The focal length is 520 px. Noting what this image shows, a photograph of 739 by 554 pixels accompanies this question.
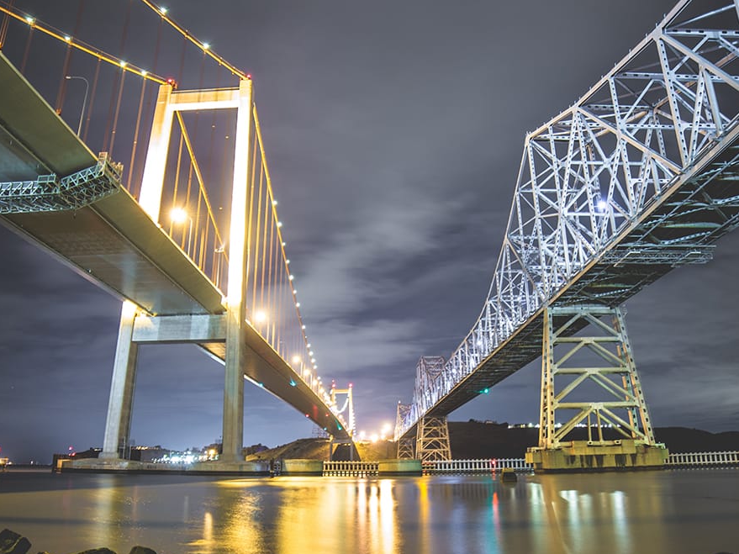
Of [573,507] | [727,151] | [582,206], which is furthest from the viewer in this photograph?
[582,206]

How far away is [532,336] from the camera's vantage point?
36029mm

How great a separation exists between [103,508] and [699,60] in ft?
75.5

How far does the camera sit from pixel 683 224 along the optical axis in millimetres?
22519

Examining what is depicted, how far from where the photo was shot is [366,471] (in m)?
36.5

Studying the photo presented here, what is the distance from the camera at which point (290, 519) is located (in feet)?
25.7

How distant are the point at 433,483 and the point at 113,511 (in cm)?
1483

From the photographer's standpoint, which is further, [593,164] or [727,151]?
[593,164]

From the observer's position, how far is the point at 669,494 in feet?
36.9

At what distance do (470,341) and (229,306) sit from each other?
3411 centimetres

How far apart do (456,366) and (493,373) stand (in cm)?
1549

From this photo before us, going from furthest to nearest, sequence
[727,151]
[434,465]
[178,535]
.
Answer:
[434,465], [727,151], [178,535]

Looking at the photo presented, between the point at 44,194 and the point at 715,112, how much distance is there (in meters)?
24.4

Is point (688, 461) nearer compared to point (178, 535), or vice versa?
point (178, 535)

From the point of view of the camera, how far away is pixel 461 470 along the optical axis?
3775cm

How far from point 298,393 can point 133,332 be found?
72.9 feet

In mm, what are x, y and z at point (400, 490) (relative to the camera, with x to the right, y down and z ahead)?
(1026, 7047, 16456)

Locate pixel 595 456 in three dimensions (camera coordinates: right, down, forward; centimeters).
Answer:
(1135, 906, 2529)

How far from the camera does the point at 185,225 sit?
1600 inches

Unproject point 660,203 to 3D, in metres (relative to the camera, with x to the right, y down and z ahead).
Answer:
(11.58, -2.81, 20.78)

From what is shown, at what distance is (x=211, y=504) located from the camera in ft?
35.0

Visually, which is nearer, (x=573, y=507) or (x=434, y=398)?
(x=573, y=507)

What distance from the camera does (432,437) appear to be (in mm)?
67166
